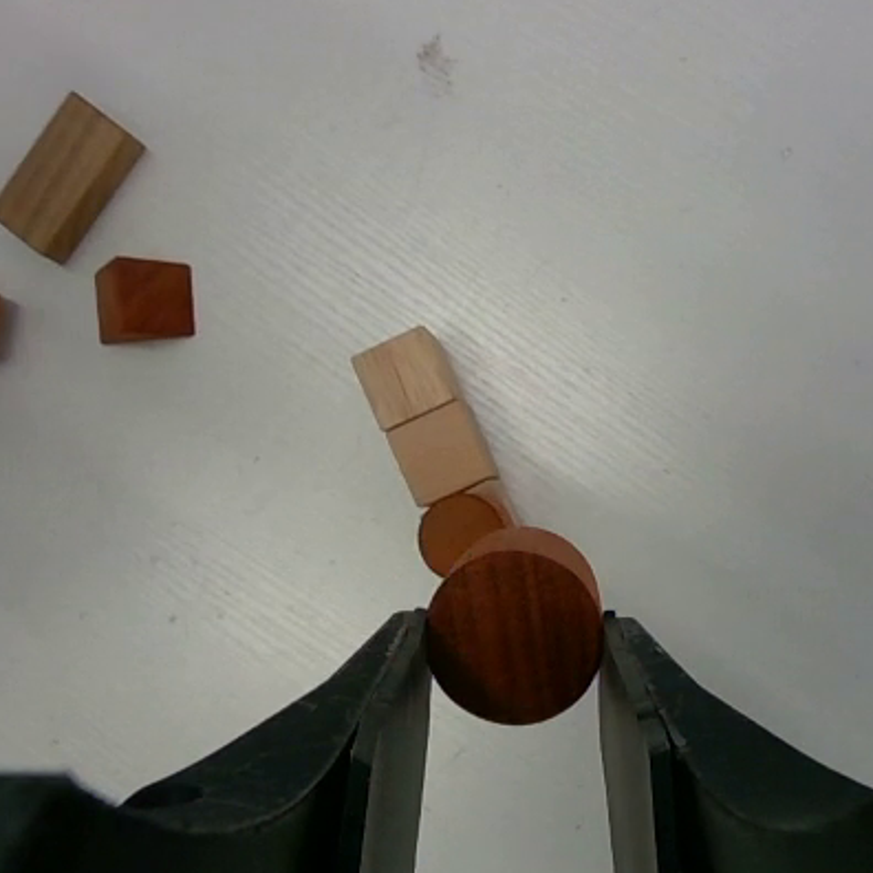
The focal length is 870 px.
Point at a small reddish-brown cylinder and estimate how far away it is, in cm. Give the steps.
Location: (455, 527)
Opposite edges: (421, 555), (487, 500)
Apparent size = sqrt((487 - 421)^2 + (555 - 500)^2) = 86 px
Actual size: about 2.8 cm
Distance = focal length * actual size / apparent size = 870 * 2.8 / 86 = 28.3 cm
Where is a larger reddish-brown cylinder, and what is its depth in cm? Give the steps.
Location: (516, 627)
Opposite edges: (514, 530), (514, 724)
Apparent size = 724 - 530 = 194 px
Actual size: about 3.2 cm
Distance = focal length * actual size / apparent size = 870 * 3.2 / 194 = 14.4 cm
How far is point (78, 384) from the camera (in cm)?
35.3
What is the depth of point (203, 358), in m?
0.348
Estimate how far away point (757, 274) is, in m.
0.328
